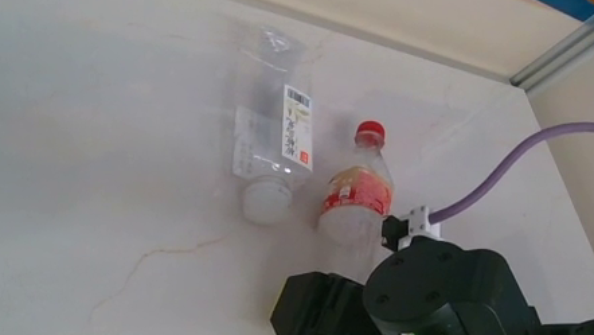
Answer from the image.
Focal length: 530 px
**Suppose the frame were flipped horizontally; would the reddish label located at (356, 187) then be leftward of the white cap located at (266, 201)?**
yes

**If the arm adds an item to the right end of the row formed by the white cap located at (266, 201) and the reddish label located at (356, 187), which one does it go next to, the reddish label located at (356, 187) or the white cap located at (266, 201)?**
the reddish label

